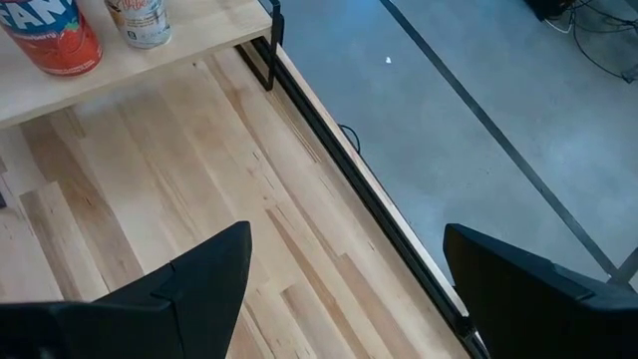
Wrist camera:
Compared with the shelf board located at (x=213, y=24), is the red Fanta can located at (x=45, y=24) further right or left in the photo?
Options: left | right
left
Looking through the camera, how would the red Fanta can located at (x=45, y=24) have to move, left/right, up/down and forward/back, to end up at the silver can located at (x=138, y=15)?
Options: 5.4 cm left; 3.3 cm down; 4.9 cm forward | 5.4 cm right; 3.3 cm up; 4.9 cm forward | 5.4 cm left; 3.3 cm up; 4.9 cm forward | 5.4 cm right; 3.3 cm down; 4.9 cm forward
5.4 cm right; 3.3 cm up; 4.9 cm forward
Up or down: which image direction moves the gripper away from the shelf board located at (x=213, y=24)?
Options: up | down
down
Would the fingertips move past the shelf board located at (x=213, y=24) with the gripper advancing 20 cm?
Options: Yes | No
No
